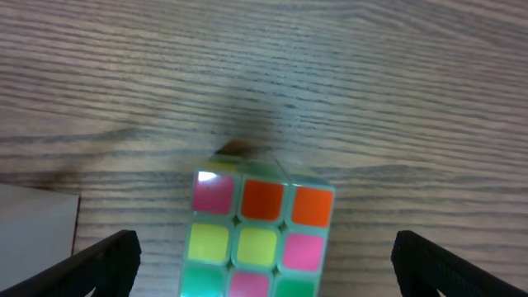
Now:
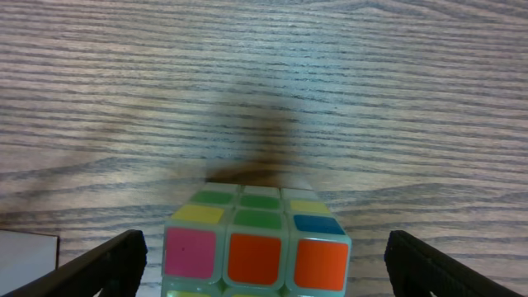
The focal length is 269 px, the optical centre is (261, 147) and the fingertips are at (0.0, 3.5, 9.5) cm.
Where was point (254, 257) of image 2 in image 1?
[262, 198]
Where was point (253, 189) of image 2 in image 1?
[255, 159]
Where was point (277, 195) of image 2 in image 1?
[276, 164]
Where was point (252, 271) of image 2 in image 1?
[260, 210]
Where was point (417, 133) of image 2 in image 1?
[391, 123]
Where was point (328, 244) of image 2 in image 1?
[318, 191]
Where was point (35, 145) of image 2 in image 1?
[65, 113]
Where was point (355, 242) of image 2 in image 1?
[336, 211]
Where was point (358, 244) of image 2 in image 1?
[339, 213]
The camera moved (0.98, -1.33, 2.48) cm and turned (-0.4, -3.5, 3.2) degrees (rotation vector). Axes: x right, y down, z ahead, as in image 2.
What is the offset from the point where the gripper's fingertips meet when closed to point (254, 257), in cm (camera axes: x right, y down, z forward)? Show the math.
Match in image 1: (262, 198)
Lens distortion: small
Without the rotation = (262, 198) rotated by (0.4, 3.5, -3.2) degrees = (281, 196)
Shift in y = 196 - 257 = -61 px
Pixels from centre = 196 - 147 = 49 px
Depth = (focal length * move down - pixels from centre * move ahead) / shift = (269 * (-1.33) - 49 * 2.48) / (-61) = (-357.77 - 121.52) / (-61) = -479.29 / (-61) = 7.9 cm
Right of the camera = (x - centre x) * depth / focal length = (254 - 261) * 7.9 / 269 = -0.2 cm
Down from the camera = (y - centre y) * depth / focal length = (257 - 147) * 7.9 / 269 = 3.2 cm
Offset = (right, down, depth) - fingertips = (-0.2, 3.2, 7.9) - (0.0, 3.5, 9.5) = (-0.2, -0.3, -1.6) cm
Between the fingers? yes
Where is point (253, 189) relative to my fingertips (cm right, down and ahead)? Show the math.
Match in image 1: (255, 159)
Lens distortion: small
Without the rotation = (255, 159) rotated by (0.4, 3.5, -3.2) degrees = (272, 157)
Shift in y = 157 - 189 = -32 px
Pixels from centre = 157 - 147 = 10 px
Depth = (focal length * move down - pixels from centre * move ahead) / shift = (269 * (-1.33) - 10 * 2.48) / (-32) = (-357.77 - 24.8) / (-32) = -382.57 / (-32) = 12.0 cm
Right of the camera = (x - centre x) * depth / focal length = (253 - 261) * 12.0 / 269 = -0.4 cm
Down from the camera = (y - centre y) * depth / focal length = (189 - 147) * 12.0 / 269 = 1.9 cm
Offset = (right, down, depth) - fingertips = (-0.4, 1.9, 12.0) - (0.0, 3.5, 9.5) = (-0.4, -1.6, 2.5) cm
Between the fingers? no
